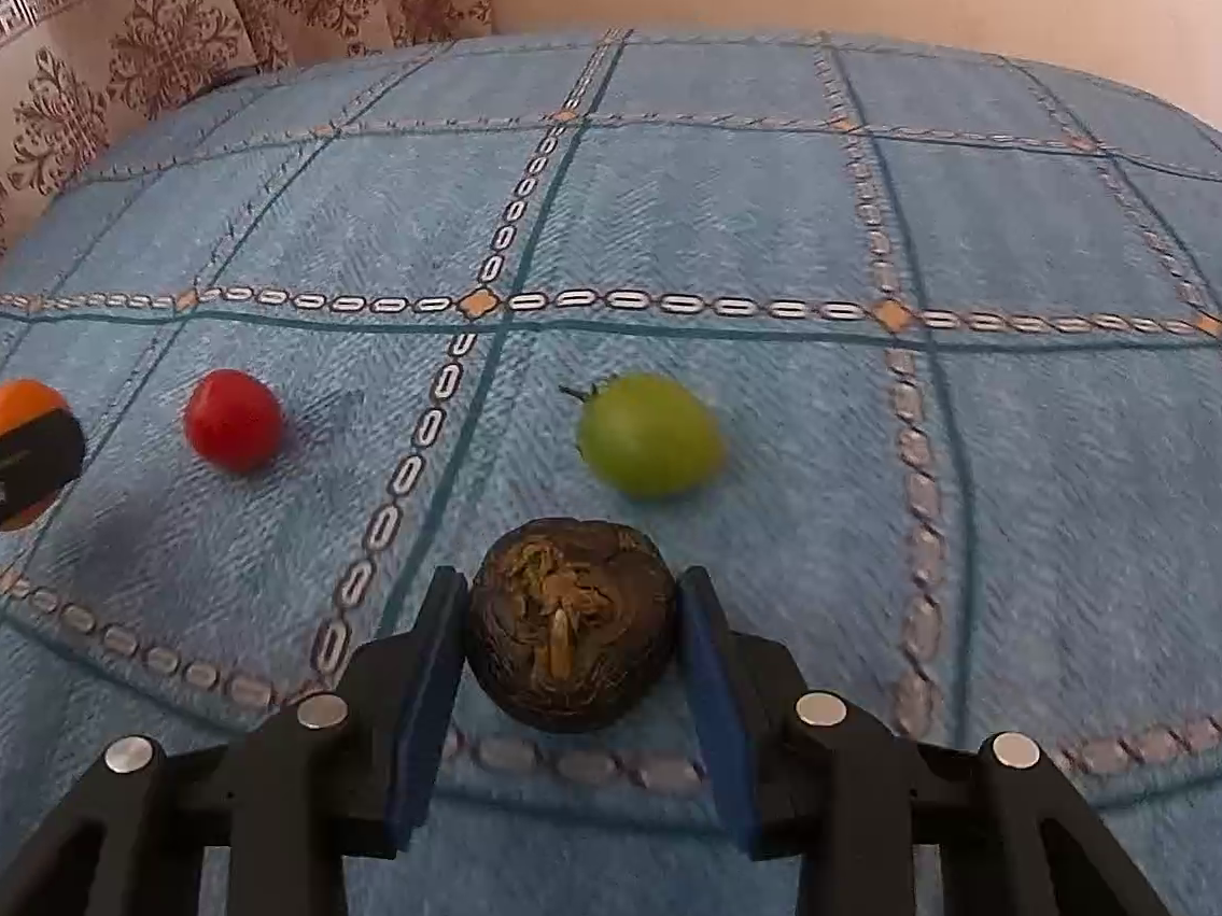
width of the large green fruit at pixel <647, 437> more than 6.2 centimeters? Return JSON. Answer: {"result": false}
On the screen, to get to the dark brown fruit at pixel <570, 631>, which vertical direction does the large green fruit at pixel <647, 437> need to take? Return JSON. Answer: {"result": "down"}
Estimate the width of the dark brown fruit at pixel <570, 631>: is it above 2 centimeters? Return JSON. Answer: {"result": true}
